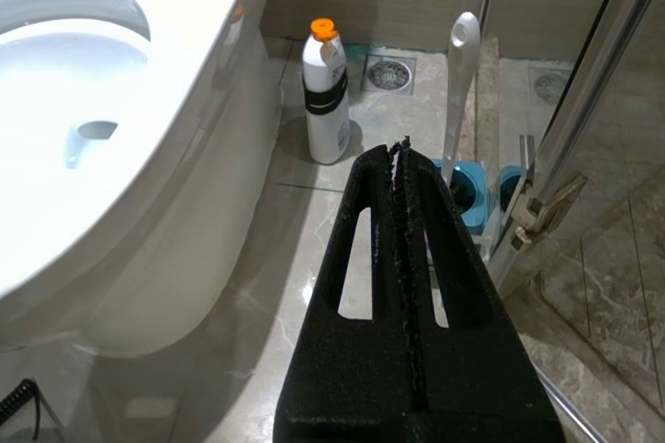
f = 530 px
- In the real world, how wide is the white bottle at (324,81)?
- 2.5 in or so.
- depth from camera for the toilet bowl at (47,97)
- Somewhere near 25.6 in.
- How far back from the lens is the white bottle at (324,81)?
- Roughly 30.0 in from the viewpoint.
